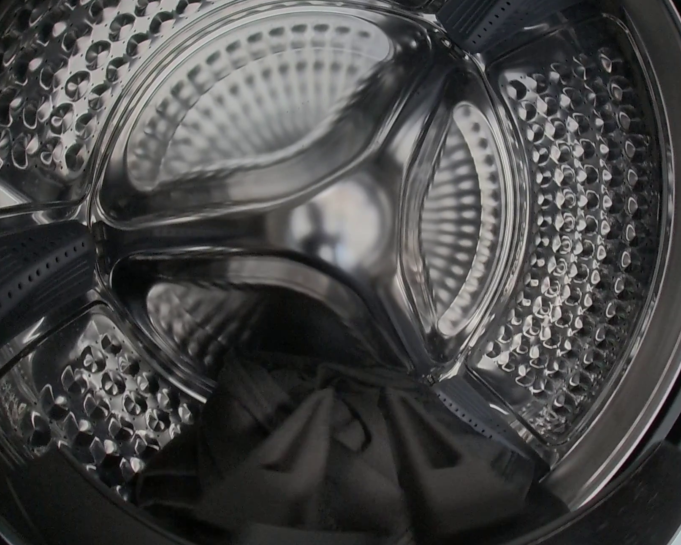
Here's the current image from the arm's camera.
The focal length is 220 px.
- How far is the spot at <514, 117> from me, looking through this camera (inches)? Format: JSON
- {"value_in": 7.2}
- the camera and the spot at <282, 273> more than 4 in apart? Format: JSON
- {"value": true}
- what depth is the spot at <233, 258> at
[inches] Format: JSON
- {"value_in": 6.7}
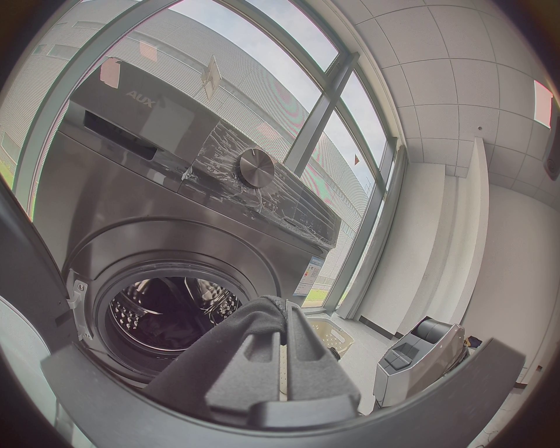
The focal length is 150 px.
- How far is the spot at <163, 311> from me, looking through this camera (inches)? Format: JSON
- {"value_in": 14.5}
- the camera and the spot at <401, 227> more than 30 in apart? Format: JSON
- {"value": true}
- what depth is the spot at <380, 149> at
[inches] Format: JSON
- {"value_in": 73.4}
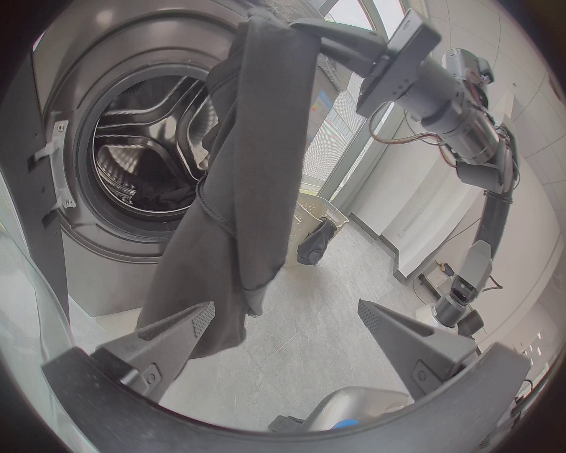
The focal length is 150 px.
- How far is the spot at <393, 172> from me, looking through this camera (inches)? Format: JSON
- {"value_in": 71.0}
- the camera and the spot at <399, 161> more than 200 in apart? Format: JSON
- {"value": false}
- what depth is the spot at <214, 199> at
[inches] Format: JSON
- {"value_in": 3.8}
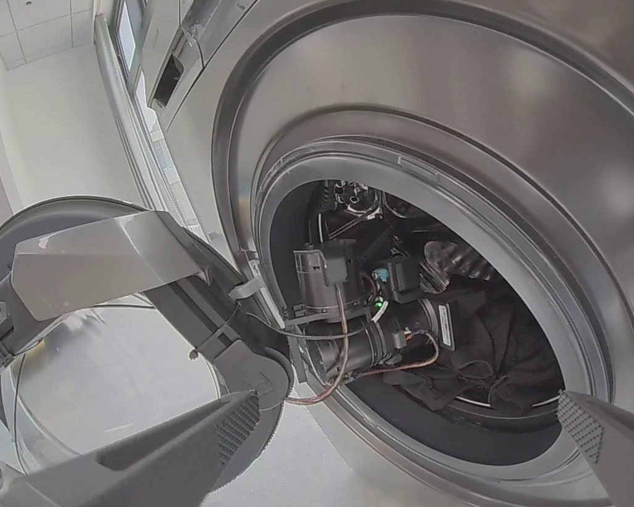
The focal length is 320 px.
- How far is the spot at <585, 354> from me, looking through this camera (inches)? Format: JSON
- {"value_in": 4.2}
- the camera and the spot at <423, 117> more than 2.7 in apart? Format: JSON
- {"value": true}
- what depth is the spot at <612, 13> at
[inches] Format: JSON
- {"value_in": 1.9}
